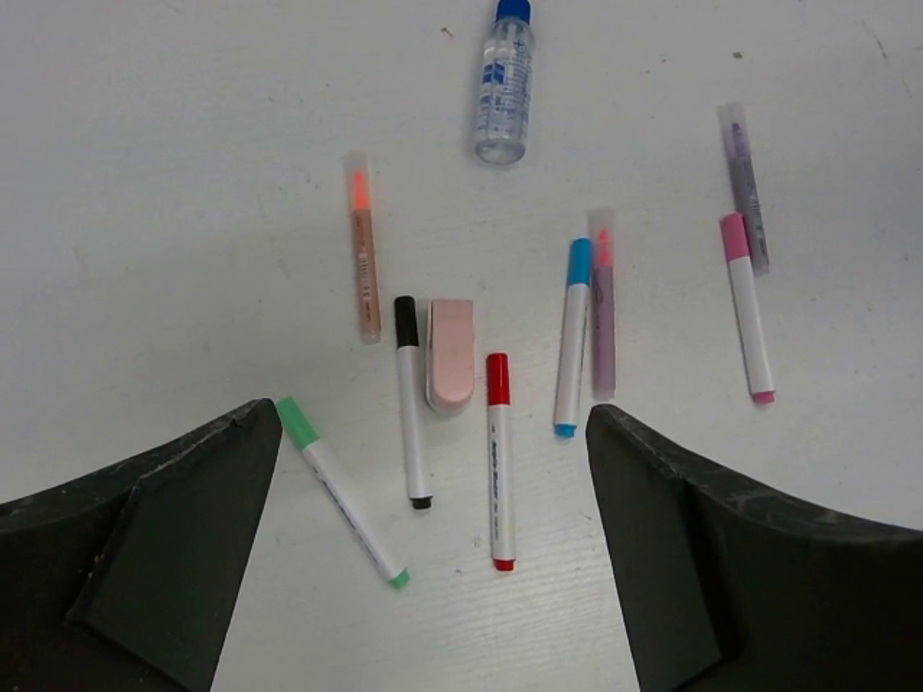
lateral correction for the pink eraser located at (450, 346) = 0.5 centimetres to the right.
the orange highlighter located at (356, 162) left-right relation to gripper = Left.
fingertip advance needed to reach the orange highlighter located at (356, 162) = 23.6 centimetres.
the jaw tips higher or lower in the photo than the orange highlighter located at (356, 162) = Lower.
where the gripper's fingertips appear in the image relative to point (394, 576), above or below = Above.
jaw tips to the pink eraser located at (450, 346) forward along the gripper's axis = 11.3 centimetres.
